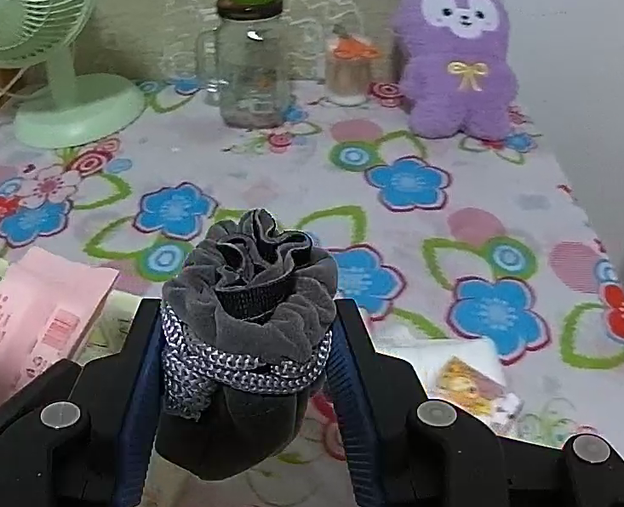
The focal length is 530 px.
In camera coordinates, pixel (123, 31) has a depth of 62.8 centimeters.
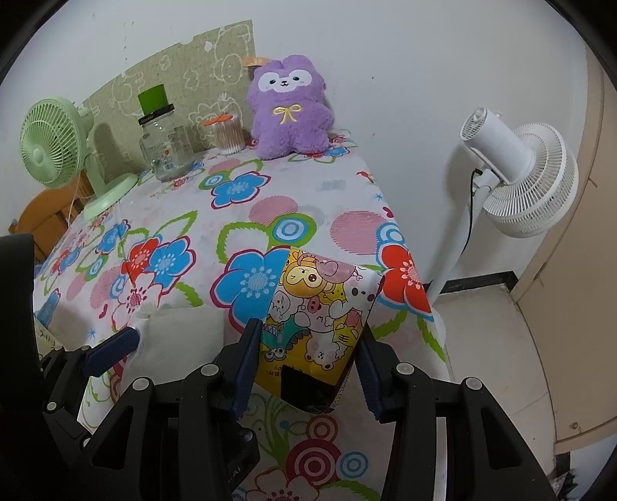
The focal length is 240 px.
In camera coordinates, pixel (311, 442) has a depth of 10.3 centimeters.
